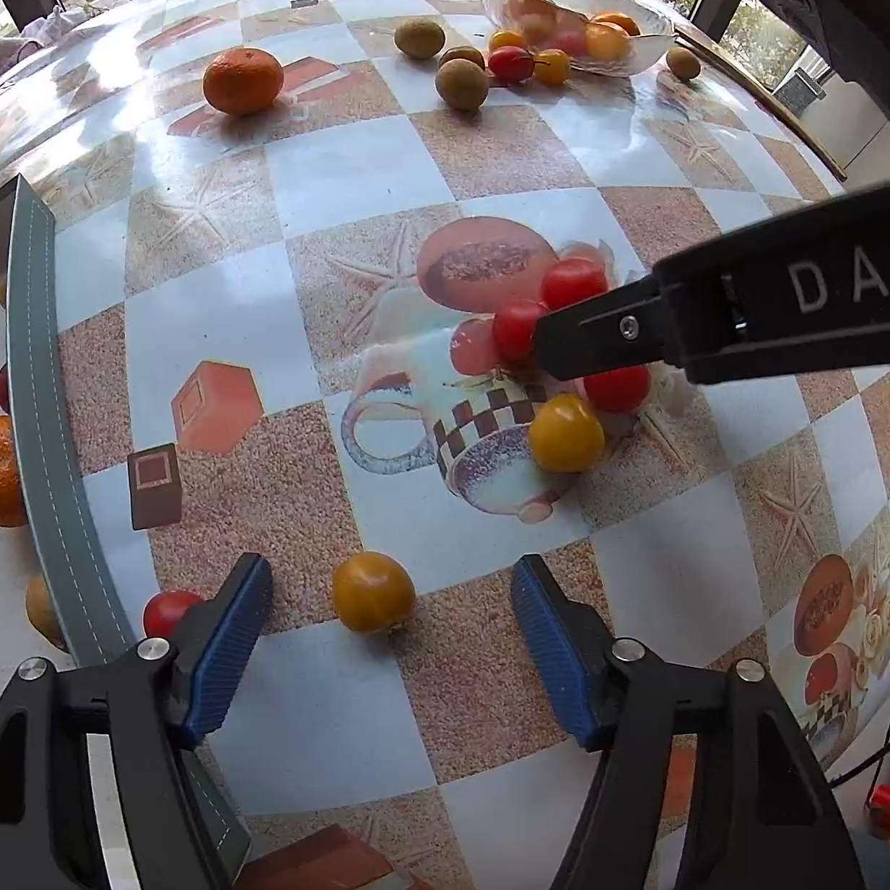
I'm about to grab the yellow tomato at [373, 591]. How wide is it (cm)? ~2.1 centimeters
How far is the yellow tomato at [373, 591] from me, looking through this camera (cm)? ~10.4 centimeters
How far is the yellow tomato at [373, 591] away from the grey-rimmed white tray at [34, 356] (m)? ~0.136 meters
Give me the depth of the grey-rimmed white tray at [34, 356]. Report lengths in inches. ~4.5 inches
